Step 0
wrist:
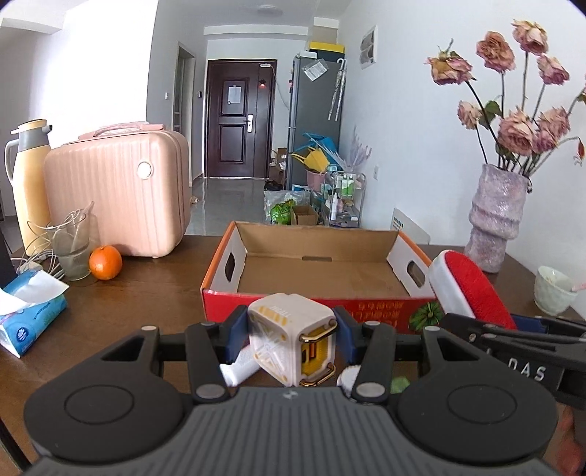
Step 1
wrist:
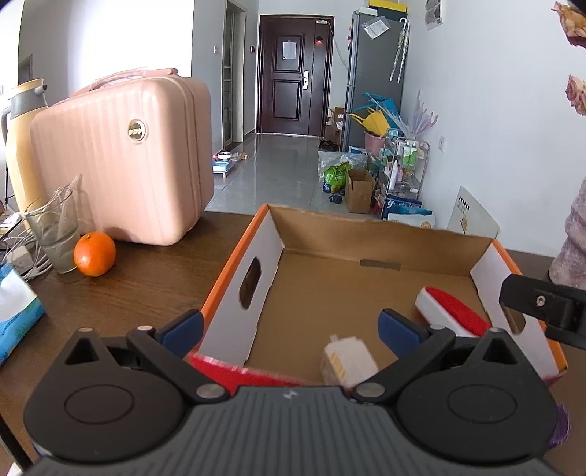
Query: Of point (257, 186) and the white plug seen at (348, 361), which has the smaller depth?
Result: white plug seen at (348, 361)
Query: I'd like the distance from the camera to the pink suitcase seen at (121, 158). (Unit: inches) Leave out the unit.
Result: 11.1
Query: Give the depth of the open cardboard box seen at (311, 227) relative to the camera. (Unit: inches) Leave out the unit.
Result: 13.9
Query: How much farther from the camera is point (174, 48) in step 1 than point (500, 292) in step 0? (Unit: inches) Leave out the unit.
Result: 55.6
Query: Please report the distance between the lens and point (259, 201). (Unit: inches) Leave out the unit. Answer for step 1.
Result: 89.2
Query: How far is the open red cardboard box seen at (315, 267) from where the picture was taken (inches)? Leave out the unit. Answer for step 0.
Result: 19.8
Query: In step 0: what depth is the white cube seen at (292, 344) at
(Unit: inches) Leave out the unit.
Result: 4.7
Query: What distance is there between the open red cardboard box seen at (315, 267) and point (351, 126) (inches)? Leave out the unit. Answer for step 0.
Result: 91.6
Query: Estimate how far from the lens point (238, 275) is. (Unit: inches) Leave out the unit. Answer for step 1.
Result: 9.8
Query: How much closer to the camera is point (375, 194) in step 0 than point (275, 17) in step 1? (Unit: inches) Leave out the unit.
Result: 54.9
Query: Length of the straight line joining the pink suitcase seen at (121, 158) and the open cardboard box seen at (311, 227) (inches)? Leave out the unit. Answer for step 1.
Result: 10.4
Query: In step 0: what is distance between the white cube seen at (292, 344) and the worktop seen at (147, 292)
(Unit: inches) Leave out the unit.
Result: 14.1
